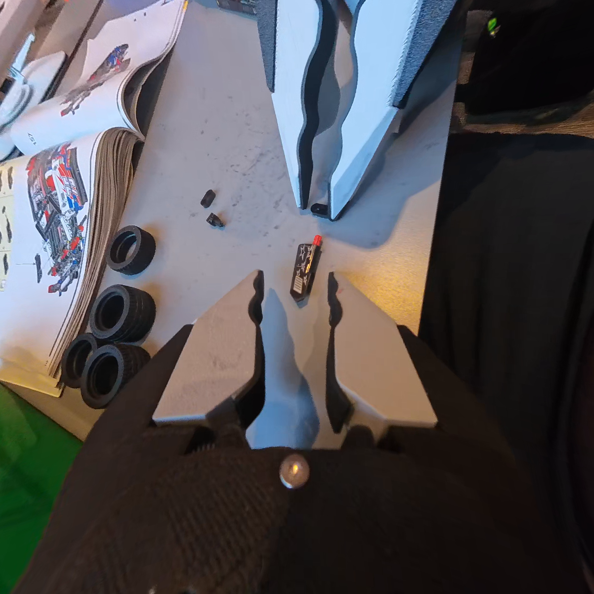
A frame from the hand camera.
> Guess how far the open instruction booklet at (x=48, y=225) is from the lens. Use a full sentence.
The distance from the camera to the open instruction booklet at (x=48, y=225) is 9.9 inches.
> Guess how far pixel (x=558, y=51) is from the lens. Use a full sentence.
The distance from the camera to pixel (x=558, y=51) is 23.9 inches.
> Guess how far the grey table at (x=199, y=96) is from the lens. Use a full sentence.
The distance from the camera to the grey table at (x=199, y=96) is 10.2 inches.
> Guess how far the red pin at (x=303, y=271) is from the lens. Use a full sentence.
The distance from the camera to the red pin at (x=303, y=271) is 6.1 inches.
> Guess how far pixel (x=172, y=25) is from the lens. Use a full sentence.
The distance from the camera to pixel (x=172, y=25) is 12.7 inches.
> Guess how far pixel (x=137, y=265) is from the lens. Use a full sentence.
The distance from the camera to pixel (x=137, y=265) is 8.3 inches.
